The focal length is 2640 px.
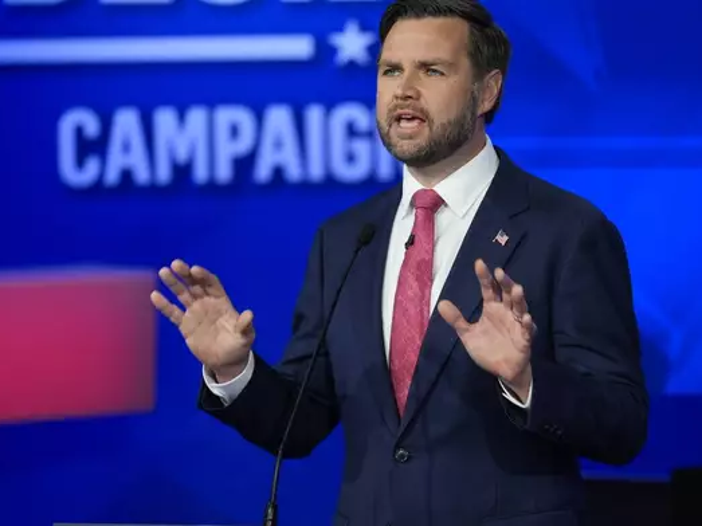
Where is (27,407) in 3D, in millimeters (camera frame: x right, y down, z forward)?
(-1026, 458, 8386)

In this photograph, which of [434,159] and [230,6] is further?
[230,6]

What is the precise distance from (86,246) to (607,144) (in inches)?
67.2

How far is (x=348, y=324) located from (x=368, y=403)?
0.70ft

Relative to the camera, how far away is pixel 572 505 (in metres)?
4.87

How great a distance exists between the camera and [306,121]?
323 inches

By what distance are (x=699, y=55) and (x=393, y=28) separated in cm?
257

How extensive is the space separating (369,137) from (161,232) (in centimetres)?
73

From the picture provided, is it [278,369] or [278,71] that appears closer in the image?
[278,369]

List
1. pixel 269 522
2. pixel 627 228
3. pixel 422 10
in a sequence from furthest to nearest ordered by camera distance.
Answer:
pixel 627 228 → pixel 422 10 → pixel 269 522

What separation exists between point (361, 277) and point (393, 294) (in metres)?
0.13

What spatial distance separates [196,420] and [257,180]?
78cm

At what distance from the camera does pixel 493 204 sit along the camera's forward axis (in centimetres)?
511

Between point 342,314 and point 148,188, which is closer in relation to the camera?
point 342,314

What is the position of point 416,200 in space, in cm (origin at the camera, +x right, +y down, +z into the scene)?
(13, -12, 521)

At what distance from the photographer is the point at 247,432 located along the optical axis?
16.6 feet

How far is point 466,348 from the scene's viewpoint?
4.36m

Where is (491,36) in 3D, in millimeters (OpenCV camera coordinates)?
(291, -467, 5446)

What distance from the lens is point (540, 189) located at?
5219 mm

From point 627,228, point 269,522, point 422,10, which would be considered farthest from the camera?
point 627,228

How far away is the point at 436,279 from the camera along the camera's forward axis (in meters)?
5.05

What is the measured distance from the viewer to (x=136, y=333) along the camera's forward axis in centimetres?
832

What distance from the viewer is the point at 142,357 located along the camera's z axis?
831 centimetres
